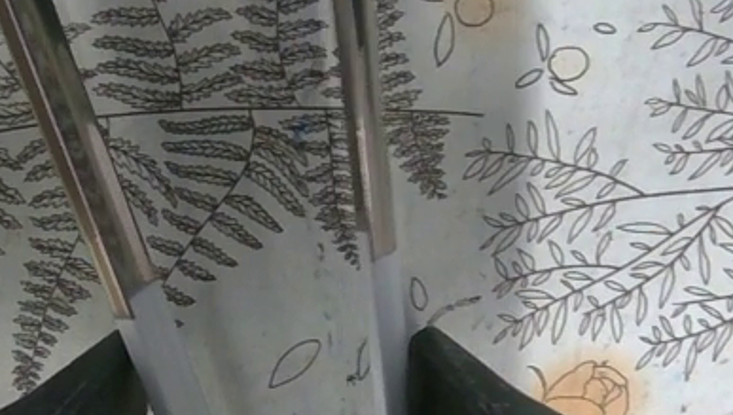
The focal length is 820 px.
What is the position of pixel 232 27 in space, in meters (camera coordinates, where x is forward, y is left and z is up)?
(0.142, 0.024, 0.031)

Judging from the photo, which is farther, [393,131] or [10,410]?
[393,131]

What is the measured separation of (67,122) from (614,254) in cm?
10.2

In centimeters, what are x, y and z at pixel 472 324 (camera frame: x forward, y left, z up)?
(15.5, -1.9, -2.2)

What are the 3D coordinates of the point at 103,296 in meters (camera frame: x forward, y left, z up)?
(0.145, 0.048, -0.016)

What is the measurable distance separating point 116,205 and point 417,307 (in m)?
0.06

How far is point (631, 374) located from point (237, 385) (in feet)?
0.25

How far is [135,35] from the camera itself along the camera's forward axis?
139 millimetres

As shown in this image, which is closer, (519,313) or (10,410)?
(10,410)

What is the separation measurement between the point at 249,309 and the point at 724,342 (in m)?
0.09

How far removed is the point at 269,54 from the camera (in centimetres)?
14.3

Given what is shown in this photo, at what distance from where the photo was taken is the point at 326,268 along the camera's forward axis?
15.0 centimetres

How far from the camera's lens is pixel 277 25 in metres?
0.14

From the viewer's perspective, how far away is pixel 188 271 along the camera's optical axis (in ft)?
0.48

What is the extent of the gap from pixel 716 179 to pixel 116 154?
0.359ft

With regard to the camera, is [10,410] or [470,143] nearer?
[10,410]

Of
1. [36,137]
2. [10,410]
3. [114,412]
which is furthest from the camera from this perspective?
[36,137]

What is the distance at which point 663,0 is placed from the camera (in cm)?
15.2

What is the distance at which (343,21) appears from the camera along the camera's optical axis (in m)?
0.14

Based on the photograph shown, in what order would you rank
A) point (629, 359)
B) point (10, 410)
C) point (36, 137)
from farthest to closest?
point (629, 359), point (36, 137), point (10, 410)

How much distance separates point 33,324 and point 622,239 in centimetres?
11.0

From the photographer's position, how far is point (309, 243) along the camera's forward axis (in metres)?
0.15

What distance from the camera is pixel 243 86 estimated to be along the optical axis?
0.470 feet
